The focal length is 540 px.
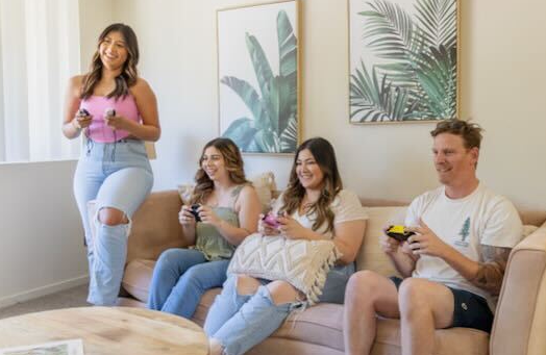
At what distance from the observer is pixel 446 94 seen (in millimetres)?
2615

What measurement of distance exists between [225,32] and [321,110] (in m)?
0.82

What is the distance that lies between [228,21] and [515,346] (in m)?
2.43

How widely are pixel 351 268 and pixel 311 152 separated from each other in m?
0.54

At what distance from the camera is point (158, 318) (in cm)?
177

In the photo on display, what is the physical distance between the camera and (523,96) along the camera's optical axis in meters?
2.45

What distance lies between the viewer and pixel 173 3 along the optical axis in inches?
141

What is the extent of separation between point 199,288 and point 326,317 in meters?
0.63

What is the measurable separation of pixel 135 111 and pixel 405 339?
1789mm

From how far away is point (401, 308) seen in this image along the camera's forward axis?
1.76 metres

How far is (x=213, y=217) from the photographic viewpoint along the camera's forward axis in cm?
250

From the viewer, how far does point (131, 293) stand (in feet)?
8.66

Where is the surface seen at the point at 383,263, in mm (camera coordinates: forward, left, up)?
(2390, -490, -382)

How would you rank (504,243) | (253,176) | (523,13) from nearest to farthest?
(504,243) → (523,13) → (253,176)

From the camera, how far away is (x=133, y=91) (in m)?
2.79

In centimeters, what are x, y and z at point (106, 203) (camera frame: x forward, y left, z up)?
(253, 77, -12)

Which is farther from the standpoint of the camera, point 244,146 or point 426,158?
point 244,146

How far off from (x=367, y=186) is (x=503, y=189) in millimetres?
686

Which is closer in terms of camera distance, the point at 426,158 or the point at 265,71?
the point at 426,158

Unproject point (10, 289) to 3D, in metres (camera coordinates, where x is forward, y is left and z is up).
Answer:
(3.34, 1.61, -0.69)

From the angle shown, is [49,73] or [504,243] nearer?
[504,243]

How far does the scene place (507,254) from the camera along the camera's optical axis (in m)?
1.86

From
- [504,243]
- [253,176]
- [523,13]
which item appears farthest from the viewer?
[253,176]
